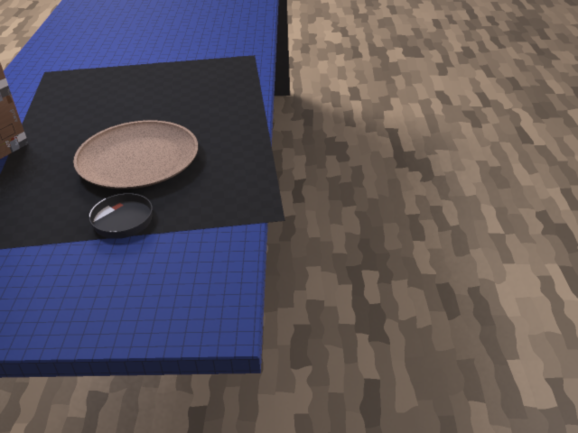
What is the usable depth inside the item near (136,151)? 16 mm
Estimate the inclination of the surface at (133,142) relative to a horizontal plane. 1 deg
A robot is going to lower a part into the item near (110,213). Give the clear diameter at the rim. 83 mm
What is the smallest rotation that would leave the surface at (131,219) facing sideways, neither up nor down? 90 deg
